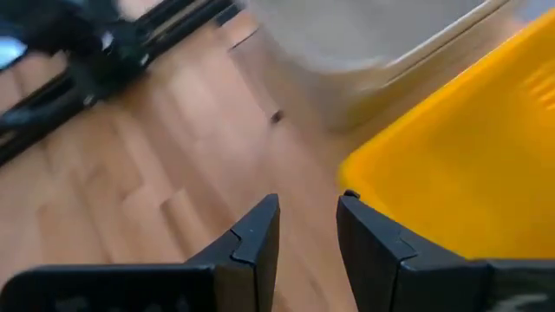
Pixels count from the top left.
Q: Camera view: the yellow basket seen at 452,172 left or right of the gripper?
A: Relative to the gripper, the yellow basket seen at 452,172 is on the right.
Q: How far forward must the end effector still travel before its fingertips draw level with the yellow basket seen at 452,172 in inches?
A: Looking down the gripper's axis, the fingertips are behind the yellow basket seen at 452,172 by 3.1 inches.
